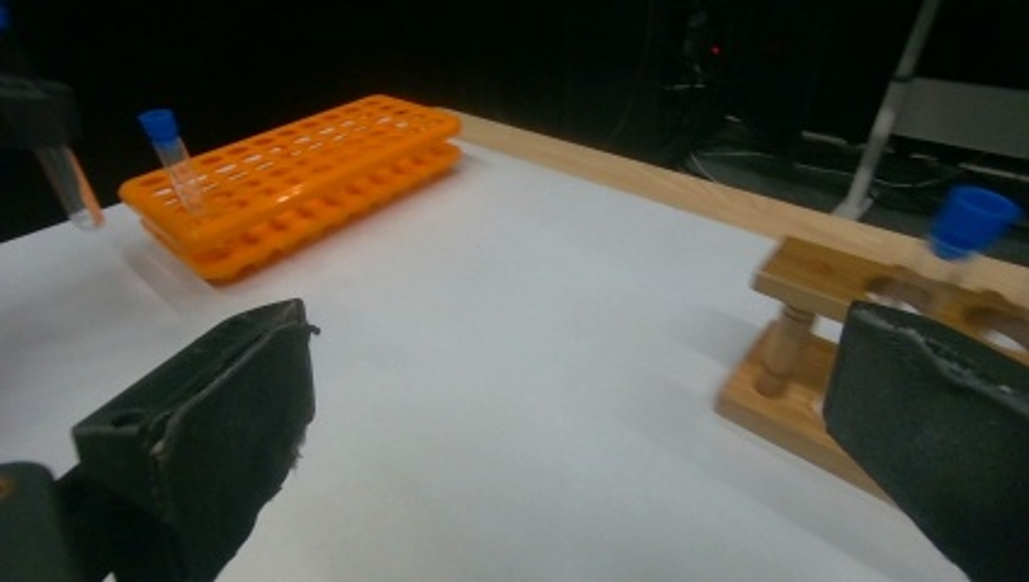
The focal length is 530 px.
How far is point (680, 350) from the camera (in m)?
0.290
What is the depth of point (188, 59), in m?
0.955
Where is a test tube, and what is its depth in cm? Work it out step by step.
Position in the image: (158, 117)
Opposite edges: (153, 111), (203, 210)
Apparent size = √((203 − 153)² + (210 − 111)²) = 111 px
Real size ≈ 6.4 cm
Distance = focal length × real size / apparent size = 530 × 6.4 / 111 = 30.6 cm
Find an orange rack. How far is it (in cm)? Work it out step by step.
Position in the image: (294, 180)
Opposite edges: (158, 238), (458, 132)
Apparent size = √((458 − 158)² + (238 − 132)²) = 318 px
Real size ≈ 23.8 cm
Distance = focal length × real size / apparent size = 530 × 23.8 / 318 = 39.7 cm
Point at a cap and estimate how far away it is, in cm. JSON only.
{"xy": [976, 214], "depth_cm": 15.8}
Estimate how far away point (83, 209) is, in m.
0.262
